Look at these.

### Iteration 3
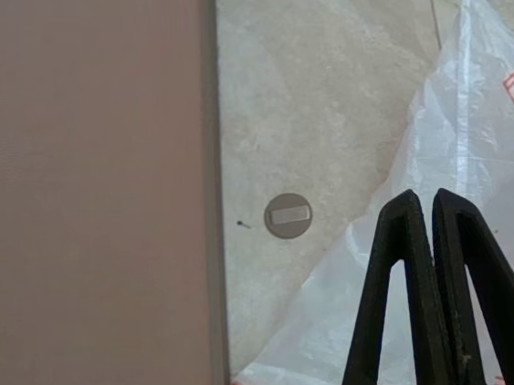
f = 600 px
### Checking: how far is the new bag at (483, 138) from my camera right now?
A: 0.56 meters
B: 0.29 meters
A: 0.56 meters

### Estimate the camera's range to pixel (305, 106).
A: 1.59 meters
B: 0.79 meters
B: 0.79 meters

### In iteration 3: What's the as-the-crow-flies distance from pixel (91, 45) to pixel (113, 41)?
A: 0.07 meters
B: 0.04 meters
B: 0.04 meters


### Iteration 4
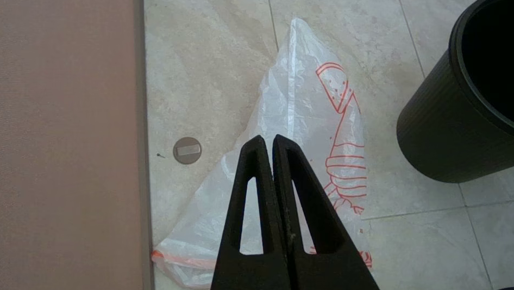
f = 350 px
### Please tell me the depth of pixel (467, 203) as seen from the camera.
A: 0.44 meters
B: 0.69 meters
B: 0.69 meters

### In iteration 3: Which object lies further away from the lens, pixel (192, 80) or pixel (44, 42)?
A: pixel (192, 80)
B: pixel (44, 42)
A: pixel (192, 80)

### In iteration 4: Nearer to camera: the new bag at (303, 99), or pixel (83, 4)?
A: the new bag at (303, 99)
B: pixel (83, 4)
B: pixel (83, 4)


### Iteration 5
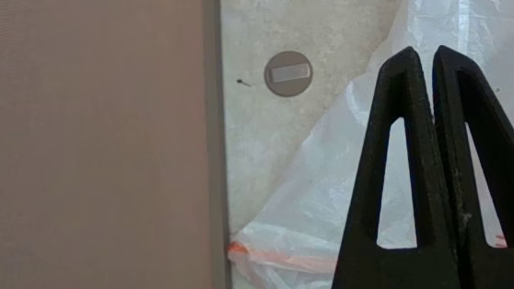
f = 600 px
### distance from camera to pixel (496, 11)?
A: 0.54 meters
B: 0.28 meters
A: 0.54 meters

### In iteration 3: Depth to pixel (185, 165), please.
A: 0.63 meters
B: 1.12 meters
A: 0.63 meters

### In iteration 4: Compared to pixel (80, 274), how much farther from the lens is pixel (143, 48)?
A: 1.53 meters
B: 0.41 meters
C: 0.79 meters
B: 0.41 meters

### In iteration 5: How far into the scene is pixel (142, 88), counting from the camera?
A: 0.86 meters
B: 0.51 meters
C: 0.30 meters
B: 0.51 meters

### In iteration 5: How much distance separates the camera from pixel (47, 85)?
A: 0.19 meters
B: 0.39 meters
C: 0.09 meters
B: 0.39 meters

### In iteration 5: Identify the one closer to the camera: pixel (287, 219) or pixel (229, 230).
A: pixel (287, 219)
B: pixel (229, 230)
A: pixel (287, 219)

